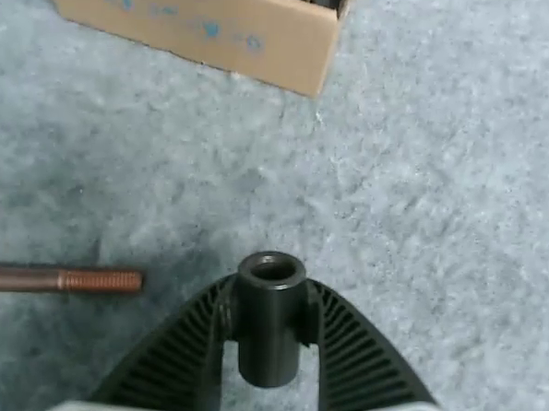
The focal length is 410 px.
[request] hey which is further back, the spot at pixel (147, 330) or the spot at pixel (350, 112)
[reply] The spot at pixel (350, 112).
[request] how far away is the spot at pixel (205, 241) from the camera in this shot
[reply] 181 mm.
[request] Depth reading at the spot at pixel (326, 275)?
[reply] 179 mm.
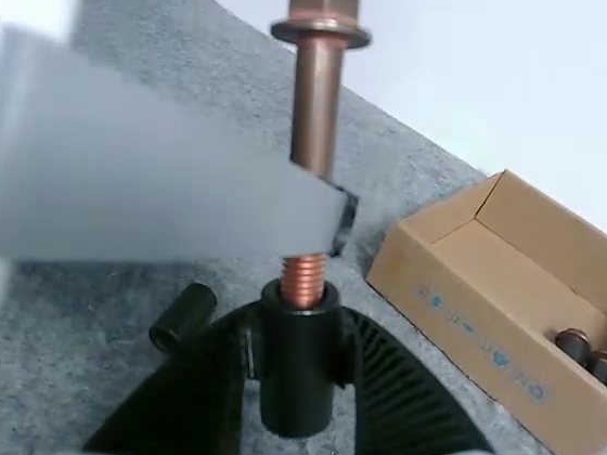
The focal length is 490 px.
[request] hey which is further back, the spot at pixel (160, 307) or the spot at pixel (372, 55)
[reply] The spot at pixel (372, 55).
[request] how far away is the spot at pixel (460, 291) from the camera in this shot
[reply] 258 mm.
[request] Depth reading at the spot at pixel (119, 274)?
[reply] 264 mm.
